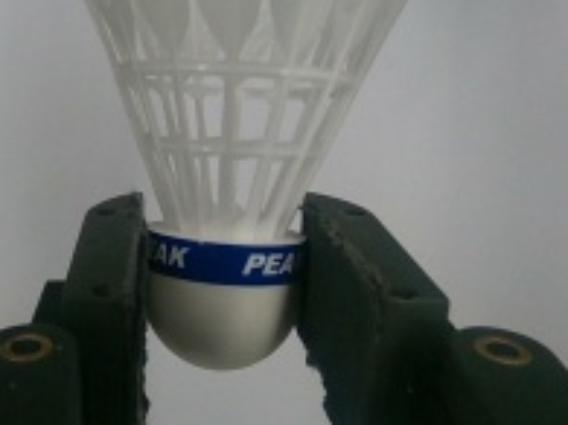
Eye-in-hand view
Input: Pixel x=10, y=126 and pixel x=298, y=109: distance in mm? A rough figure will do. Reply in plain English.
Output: Between pixel x=10, y=126 and pixel x=298, y=109, the distance is 311 mm.
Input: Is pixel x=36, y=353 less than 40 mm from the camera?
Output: no
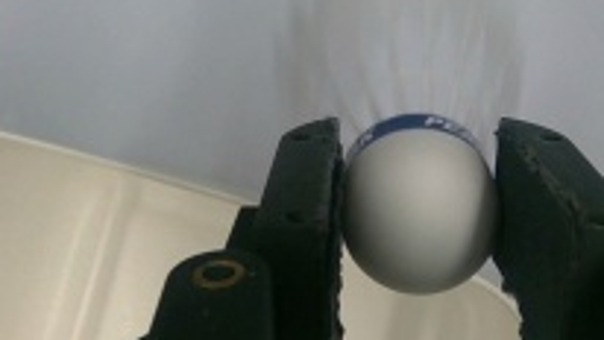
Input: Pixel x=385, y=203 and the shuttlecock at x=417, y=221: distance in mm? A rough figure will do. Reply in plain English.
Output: Between pixel x=385, y=203 and the shuttlecock at x=417, y=221, the distance is 6 mm.
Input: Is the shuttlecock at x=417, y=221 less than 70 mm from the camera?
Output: no
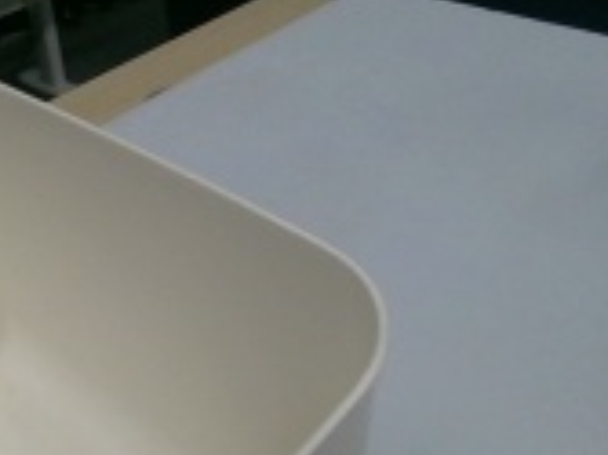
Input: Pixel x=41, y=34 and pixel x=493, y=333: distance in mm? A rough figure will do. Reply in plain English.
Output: Between pixel x=41, y=34 and pixel x=493, y=333, the distance is 1734 mm.
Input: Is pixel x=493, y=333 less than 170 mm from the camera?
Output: no
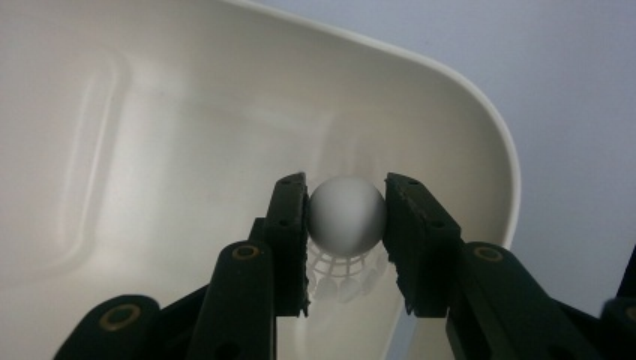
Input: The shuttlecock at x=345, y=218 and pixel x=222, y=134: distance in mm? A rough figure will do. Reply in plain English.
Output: Between the shuttlecock at x=345, y=218 and pixel x=222, y=134, the distance is 165 mm.
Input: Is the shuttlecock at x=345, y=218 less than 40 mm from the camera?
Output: no
